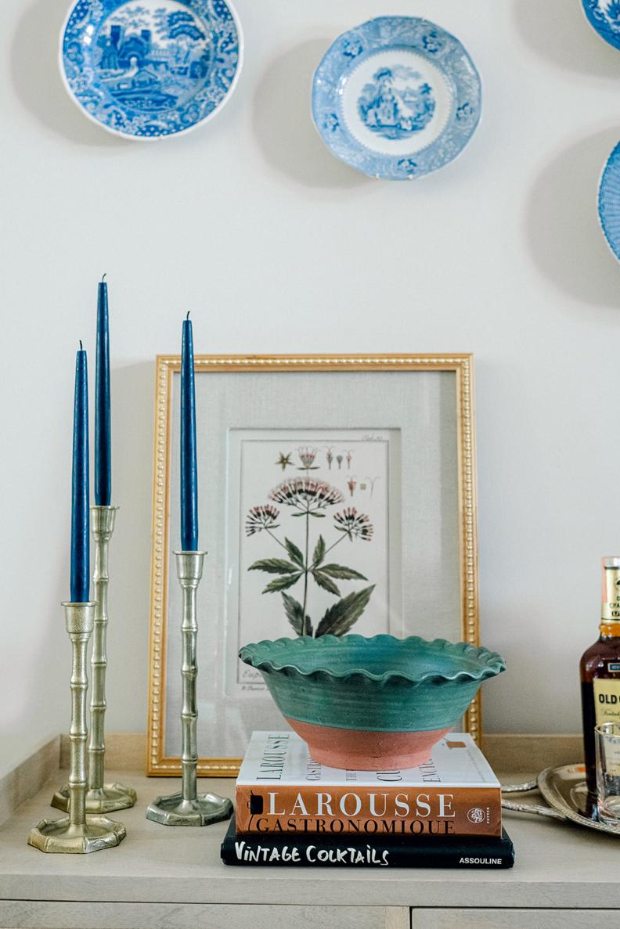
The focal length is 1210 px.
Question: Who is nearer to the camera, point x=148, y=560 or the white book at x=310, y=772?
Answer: white book at x=310, y=772

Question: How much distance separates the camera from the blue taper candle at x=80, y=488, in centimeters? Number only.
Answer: 117

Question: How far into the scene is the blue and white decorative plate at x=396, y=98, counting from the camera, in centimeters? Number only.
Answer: 150

